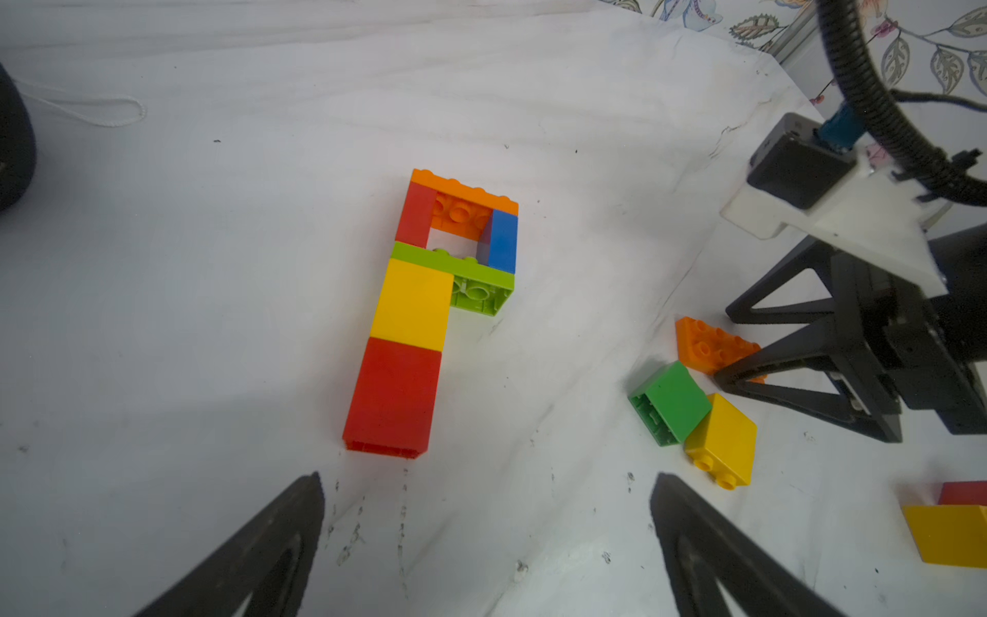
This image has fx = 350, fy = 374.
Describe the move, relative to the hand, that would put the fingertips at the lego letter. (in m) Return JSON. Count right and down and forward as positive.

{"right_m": -0.028, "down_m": -0.017, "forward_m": 0.078}

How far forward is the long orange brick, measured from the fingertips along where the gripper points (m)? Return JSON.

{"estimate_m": 0.135}

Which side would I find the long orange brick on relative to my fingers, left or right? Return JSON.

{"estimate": "right"}

